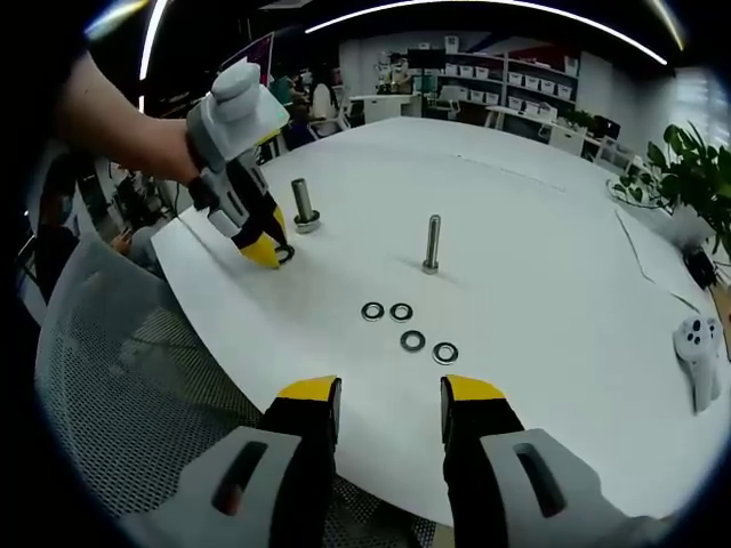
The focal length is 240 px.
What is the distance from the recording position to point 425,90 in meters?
3.161

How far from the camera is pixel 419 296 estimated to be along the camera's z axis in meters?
0.215

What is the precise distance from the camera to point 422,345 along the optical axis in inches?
7.08

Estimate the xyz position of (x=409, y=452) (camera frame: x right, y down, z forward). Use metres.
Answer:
(0.018, 0.115, 0.122)

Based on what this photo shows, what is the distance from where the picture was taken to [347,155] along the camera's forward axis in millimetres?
543

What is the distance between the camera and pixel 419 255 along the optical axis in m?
0.256

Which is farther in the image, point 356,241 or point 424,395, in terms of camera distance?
point 356,241

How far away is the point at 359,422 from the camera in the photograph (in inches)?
5.45

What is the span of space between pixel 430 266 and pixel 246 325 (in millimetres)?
188

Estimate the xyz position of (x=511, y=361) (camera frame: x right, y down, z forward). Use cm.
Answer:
(10.2, 7.0, 16.1)

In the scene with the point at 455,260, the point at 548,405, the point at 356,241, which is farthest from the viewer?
the point at 356,241

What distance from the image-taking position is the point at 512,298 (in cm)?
20.5

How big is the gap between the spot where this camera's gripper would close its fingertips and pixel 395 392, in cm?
3.9

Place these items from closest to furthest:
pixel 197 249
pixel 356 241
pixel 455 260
1. pixel 455 260
2. pixel 356 241
3. pixel 197 249

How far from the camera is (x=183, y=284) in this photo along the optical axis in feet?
0.806

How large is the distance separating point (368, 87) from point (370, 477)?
5084 mm

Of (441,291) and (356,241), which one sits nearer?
(441,291)

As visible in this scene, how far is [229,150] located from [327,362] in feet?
0.613

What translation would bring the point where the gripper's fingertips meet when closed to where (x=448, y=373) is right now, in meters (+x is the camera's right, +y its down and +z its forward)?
(0.038, 0.019, 0.033)

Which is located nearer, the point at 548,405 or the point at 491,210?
the point at 548,405

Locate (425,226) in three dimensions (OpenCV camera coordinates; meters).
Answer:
(0.056, -0.058, 0.296)

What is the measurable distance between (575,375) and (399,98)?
156.11 inches

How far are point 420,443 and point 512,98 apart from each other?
528.5 centimetres

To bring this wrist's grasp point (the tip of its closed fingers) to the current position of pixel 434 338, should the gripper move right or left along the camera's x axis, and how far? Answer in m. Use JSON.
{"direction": "right", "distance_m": 0.031}

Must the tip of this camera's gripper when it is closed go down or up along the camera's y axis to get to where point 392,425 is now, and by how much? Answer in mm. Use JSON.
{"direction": "down", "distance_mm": 46}

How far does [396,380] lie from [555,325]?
154 mm

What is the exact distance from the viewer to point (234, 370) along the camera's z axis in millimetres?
165
